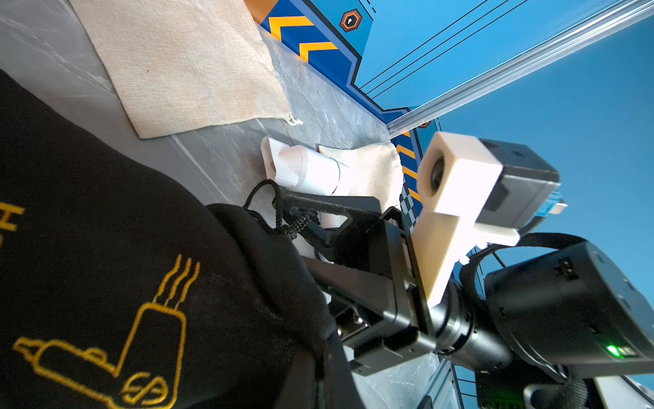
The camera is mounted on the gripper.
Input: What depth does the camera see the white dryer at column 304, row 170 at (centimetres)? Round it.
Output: 32 centimeters
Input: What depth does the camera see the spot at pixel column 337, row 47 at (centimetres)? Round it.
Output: 53 centimeters
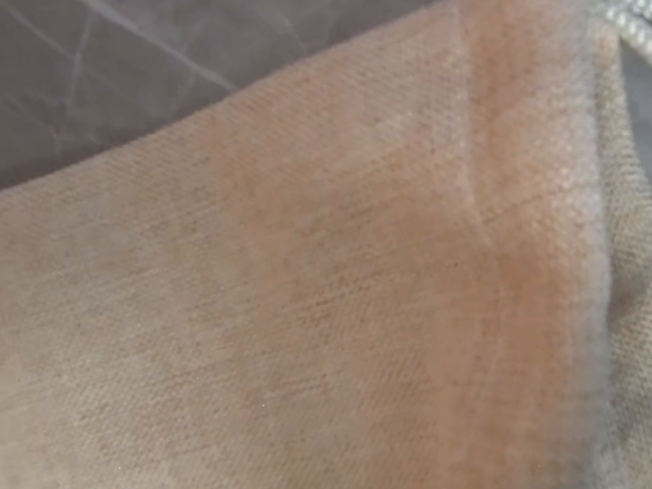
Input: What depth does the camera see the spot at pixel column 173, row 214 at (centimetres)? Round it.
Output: 13 centimeters
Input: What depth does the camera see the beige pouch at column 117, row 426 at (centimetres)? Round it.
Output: 14 centimeters
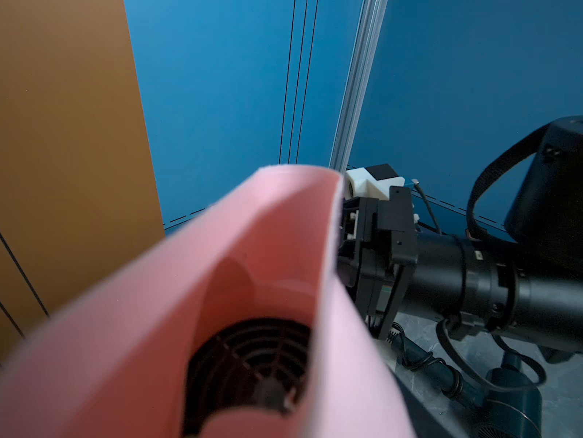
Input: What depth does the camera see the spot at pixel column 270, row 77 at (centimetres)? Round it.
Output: 51 centimeters
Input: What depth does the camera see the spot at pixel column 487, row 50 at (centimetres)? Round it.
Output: 55 centimeters
